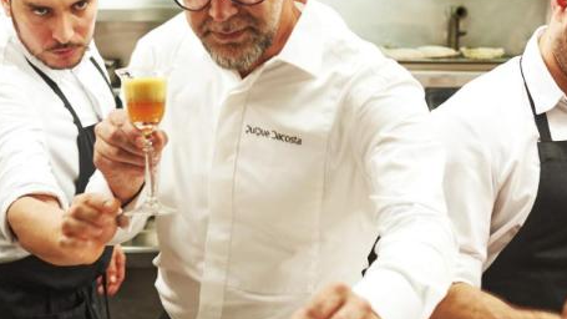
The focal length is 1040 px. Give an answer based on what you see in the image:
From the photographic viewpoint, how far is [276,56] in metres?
2.17

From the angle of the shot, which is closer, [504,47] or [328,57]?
[328,57]

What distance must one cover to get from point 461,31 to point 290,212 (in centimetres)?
263

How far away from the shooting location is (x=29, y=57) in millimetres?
2567

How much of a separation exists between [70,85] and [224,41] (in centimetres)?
77

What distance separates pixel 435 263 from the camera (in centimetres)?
182

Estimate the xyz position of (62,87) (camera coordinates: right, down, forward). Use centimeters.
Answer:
(-58, -19, 267)

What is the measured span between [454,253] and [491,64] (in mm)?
2575

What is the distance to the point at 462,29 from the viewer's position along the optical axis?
462 centimetres

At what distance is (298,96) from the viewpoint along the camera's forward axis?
86.0 inches

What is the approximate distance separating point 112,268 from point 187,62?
0.73 m

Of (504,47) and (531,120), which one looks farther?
(504,47)

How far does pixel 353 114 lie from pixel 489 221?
411 millimetres

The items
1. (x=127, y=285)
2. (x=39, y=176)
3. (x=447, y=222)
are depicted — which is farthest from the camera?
(x=127, y=285)

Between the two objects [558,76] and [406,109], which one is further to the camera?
[558,76]

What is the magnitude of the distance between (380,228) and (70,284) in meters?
0.99

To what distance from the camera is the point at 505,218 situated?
7.68 feet

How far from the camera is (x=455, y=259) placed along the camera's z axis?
6.49 ft

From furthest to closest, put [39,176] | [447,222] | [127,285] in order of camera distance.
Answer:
[127,285]
[39,176]
[447,222]

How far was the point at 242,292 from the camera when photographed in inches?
87.6

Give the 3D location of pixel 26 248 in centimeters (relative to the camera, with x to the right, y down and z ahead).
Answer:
(-56, 20, 224)

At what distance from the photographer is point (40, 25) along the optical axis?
2509mm

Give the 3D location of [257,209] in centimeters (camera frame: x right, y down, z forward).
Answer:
(-6, 11, 220)
